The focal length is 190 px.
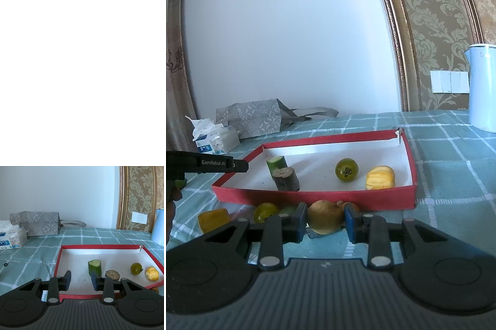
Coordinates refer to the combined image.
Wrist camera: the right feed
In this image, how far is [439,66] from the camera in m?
0.57

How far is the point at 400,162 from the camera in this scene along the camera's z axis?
0.994 feet

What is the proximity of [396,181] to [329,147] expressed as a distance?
0.18m

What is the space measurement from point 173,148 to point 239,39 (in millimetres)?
770

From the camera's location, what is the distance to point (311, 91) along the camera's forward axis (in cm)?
82.8

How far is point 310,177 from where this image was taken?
0.32 m

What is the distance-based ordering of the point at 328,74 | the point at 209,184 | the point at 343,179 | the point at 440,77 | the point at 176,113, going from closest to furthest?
the point at 343,179 → the point at 209,184 → the point at 440,77 → the point at 328,74 → the point at 176,113

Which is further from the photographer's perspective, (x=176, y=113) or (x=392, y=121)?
(x=176, y=113)

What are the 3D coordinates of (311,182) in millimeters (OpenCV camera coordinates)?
(-32, 28, 305)

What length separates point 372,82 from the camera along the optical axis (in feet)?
2.45

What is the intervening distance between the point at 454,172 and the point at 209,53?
129.0cm

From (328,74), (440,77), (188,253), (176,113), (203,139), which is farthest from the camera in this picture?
(176,113)

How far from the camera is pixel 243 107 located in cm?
60.6

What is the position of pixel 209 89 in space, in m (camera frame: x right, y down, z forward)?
(-0.761, -0.475, 0.938)

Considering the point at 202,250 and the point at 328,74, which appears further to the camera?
the point at 328,74

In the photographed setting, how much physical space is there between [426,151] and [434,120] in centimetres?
21.6

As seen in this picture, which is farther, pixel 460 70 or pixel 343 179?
pixel 460 70

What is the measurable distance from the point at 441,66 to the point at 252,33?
897mm

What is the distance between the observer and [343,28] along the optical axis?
660mm

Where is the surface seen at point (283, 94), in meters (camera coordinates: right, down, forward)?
(-0.233, -0.345, 0.862)

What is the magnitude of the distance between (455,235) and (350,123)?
0.47 metres

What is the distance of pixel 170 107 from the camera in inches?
31.57

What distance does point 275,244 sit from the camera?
0.219 feet
